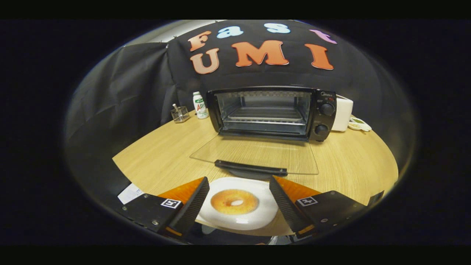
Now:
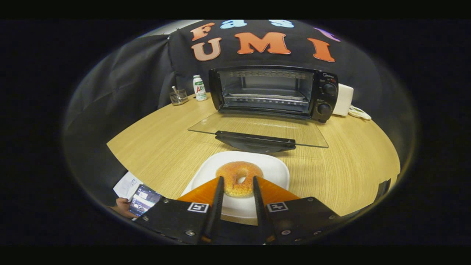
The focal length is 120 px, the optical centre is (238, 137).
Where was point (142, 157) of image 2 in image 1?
[148, 178]
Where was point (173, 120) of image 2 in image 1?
[175, 140]
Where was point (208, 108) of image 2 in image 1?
[208, 128]
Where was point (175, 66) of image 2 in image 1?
[175, 79]
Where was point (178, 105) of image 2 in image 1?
[180, 122]
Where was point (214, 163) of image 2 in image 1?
[214, 189]
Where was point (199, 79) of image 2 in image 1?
[199, 97]
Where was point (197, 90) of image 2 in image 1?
[198, 108]
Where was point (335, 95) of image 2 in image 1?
[332, 115]
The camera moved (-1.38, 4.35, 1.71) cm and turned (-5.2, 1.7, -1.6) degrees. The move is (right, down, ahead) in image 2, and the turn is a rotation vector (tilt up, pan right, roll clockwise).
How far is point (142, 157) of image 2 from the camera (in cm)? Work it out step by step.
In image 1: (148, 178)
Lens distortion: too large to triangulate
Depth by eye ≈ 23.7 cm
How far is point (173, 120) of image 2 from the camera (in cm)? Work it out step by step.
In image 1: (175, 140)
Lens distortion: too large to triangulate
Depth by eye ≈ 43.0 cm
